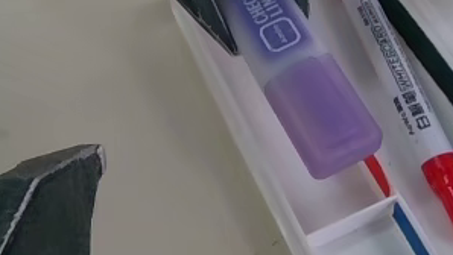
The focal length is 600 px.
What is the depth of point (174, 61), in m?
0.251
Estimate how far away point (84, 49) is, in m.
0.253
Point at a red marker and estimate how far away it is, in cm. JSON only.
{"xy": [420, 123], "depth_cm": 22.9}
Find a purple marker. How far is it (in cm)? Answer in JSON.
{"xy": [323, 114], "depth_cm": 18.8}
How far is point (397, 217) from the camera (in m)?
0.214
